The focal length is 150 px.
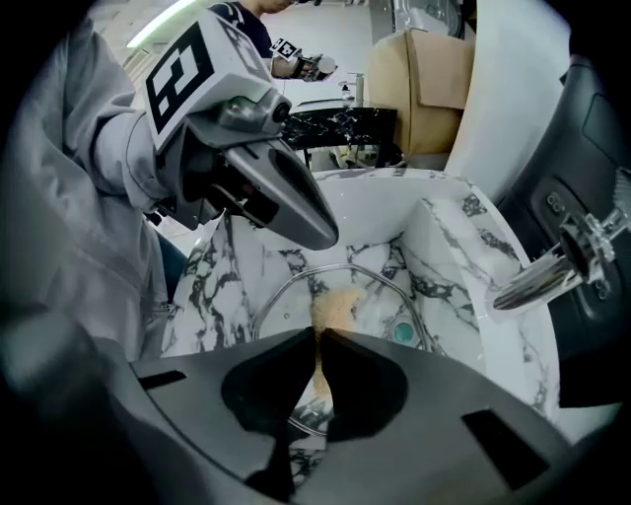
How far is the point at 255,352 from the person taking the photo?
5.9 centimetres

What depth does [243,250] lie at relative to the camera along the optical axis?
0.243 meters

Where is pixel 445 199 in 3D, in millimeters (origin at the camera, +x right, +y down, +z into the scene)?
(232, -103, 218)

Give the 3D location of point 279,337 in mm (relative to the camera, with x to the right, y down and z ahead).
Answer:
(-25, 50, 83)

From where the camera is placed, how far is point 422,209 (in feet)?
0.732

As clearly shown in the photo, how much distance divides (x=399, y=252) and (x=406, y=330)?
0.567ft

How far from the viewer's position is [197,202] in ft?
0.325

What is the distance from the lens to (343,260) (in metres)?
0.321

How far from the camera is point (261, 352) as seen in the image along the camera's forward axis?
0.060 m

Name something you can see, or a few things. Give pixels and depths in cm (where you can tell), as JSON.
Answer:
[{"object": "tan sponge", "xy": [341, 304], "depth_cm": 12.7}, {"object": "tap", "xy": [552, 265]}, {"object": "teal drain", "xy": [402, 333], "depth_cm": 23.0}, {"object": "glass lid", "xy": [285, 286]}, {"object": "marble sink", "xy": [434, 246], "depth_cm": 20.1}]

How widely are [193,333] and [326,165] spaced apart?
1408mm

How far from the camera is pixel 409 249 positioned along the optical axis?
284 mm

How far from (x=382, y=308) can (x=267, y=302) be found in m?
0.221

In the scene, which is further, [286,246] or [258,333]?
[286,246]

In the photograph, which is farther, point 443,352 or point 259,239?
point 259,239

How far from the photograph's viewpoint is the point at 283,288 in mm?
294

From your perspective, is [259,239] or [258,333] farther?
[259,239]

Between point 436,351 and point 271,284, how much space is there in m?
0.332
